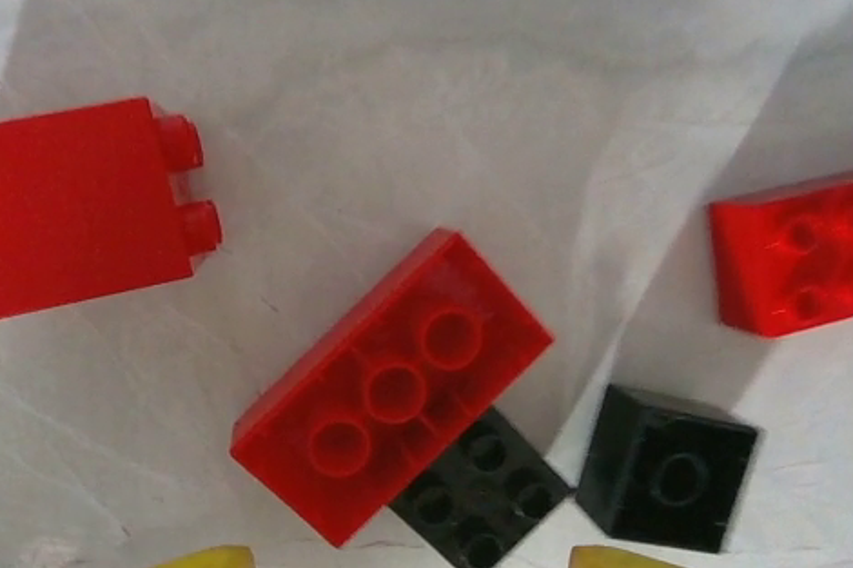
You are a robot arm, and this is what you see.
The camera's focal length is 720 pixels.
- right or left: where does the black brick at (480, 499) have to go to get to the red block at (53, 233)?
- Left
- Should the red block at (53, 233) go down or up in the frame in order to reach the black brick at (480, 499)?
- Down
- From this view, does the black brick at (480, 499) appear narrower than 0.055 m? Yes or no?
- Yes
